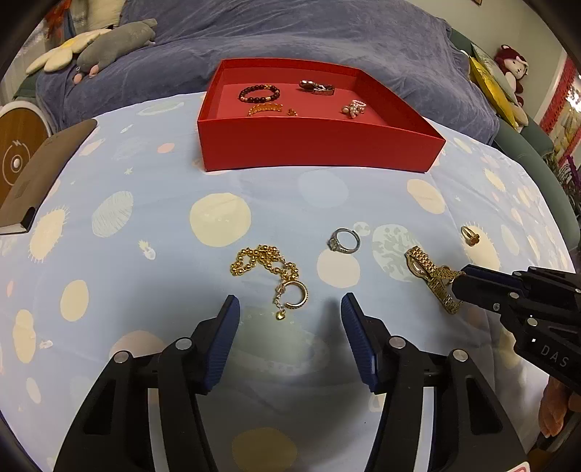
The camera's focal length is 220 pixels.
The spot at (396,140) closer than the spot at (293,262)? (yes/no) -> no
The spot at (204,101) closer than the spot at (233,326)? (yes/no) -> no
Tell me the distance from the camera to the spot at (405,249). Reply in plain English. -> Maybe 16.1 centimetres.
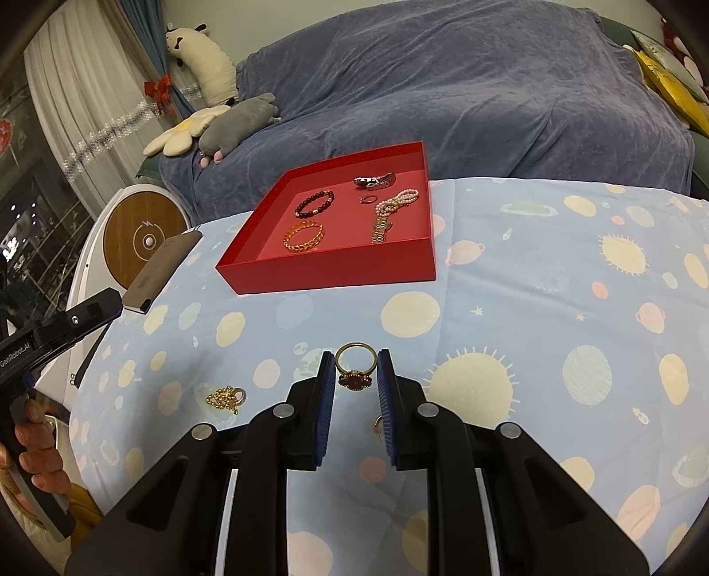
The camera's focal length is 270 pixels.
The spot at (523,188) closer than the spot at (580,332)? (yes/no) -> no
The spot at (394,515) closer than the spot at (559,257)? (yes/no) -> yes
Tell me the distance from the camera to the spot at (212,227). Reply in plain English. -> Maybe 51.6 centimetres.
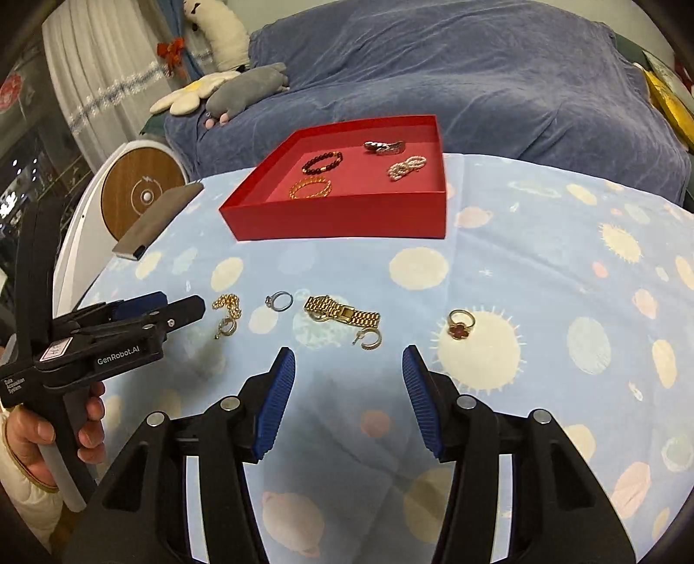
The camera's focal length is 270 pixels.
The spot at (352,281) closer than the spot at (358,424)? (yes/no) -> no
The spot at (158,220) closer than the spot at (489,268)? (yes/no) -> no
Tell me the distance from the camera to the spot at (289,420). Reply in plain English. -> Maybe 16.0 centimetres.
